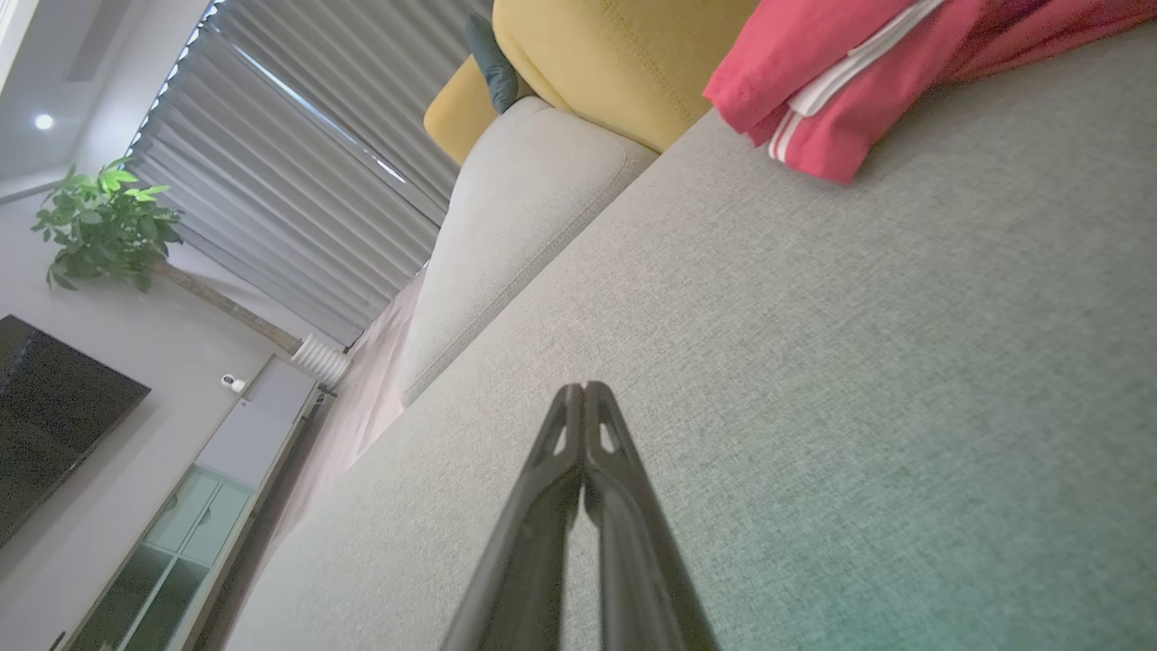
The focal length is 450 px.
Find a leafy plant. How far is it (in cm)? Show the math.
Position in the image: (103, 221)
Edges: (93, 176), (122, 282)
Apparent size = sqrt((122 - 93)**2 + (282 - 176)**2) = 110 px
Actual size ~ 68.0 cm
Depth = focal length * actual size / apparent size = 450 * 68.0 / 110 = 278.2 cm
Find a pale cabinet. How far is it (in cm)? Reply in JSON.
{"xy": [181, 506], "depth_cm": 200.9}
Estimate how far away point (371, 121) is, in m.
3.291
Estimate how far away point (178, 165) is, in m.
3.239
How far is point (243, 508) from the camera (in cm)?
219.4
